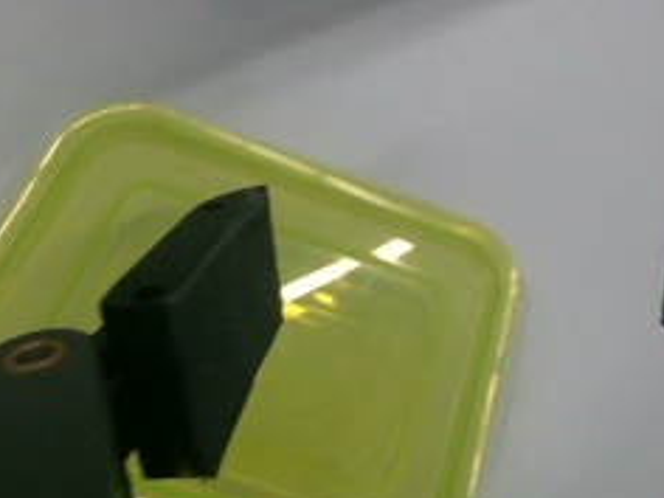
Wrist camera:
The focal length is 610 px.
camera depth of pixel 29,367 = 3.1in
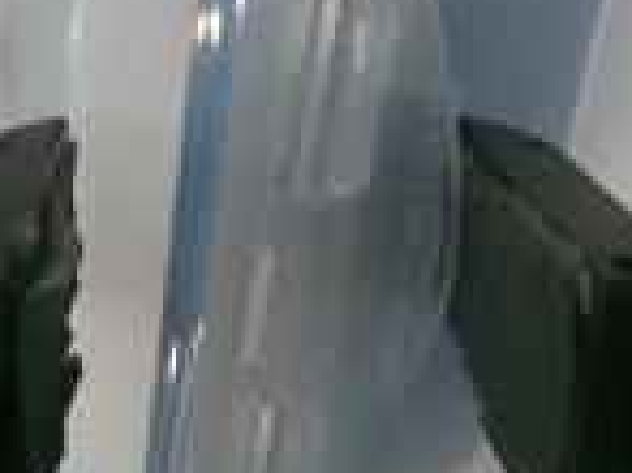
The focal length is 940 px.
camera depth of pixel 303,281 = 3.4in
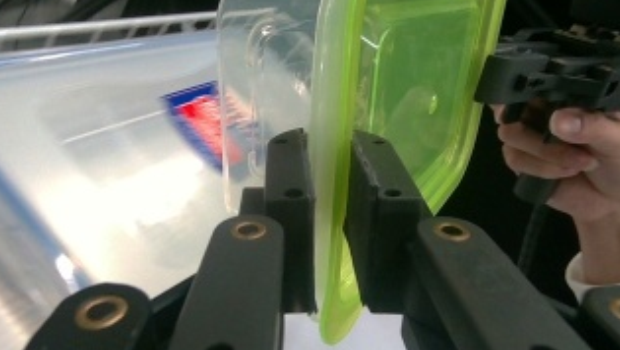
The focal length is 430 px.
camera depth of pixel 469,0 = 7.6in
